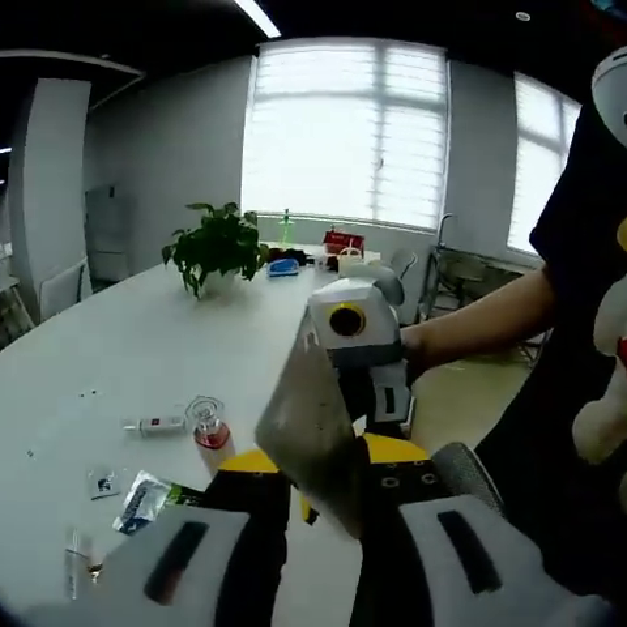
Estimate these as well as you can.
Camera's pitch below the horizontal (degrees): 26 degrees
